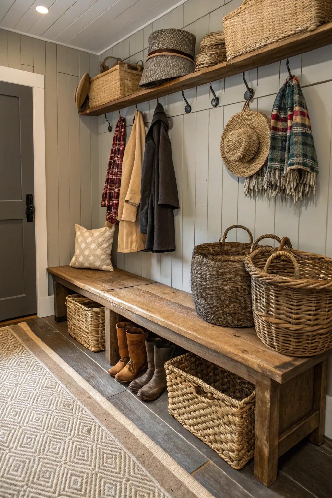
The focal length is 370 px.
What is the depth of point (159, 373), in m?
2.03
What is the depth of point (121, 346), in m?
2.28
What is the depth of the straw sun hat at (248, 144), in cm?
189.5
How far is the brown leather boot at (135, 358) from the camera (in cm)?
219.1
